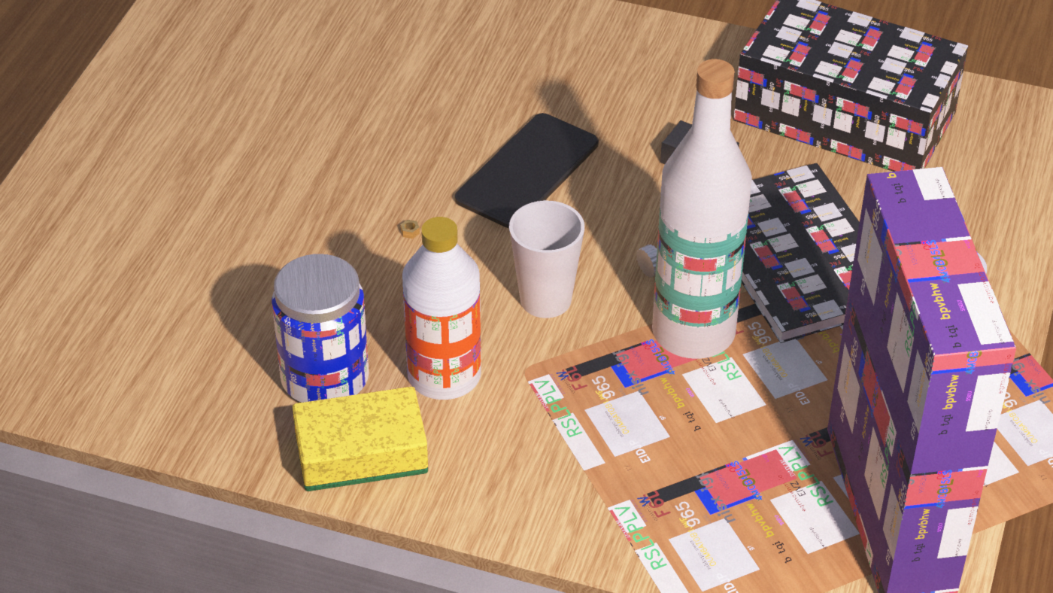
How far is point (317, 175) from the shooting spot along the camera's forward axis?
6.971ft

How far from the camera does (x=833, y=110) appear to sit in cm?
211.6

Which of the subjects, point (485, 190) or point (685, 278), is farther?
point (485, 190)

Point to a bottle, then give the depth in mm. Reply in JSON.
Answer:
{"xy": [702, 226], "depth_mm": 1840}

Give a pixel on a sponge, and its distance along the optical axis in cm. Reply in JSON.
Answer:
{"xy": [360, 439], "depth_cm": 183.7}

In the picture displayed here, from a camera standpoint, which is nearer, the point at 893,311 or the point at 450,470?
the point at 893,311

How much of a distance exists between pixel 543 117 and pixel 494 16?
0.18m

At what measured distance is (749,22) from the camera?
3.58m

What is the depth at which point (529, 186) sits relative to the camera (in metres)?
2.10

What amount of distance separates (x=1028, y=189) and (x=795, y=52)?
262mm

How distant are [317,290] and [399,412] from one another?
0.12m

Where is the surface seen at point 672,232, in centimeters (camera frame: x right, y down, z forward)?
(12.4, -5.4, 186.3)

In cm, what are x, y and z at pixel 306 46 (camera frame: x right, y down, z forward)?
(-22.8, -25.9, 226.4)

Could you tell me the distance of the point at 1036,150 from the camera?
7.072ft

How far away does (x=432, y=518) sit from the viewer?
5.996ft

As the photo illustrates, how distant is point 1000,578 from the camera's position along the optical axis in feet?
9.13

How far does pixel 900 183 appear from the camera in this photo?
5.496ft

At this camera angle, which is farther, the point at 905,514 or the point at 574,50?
the point at 574,50

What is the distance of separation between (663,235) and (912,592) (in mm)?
371
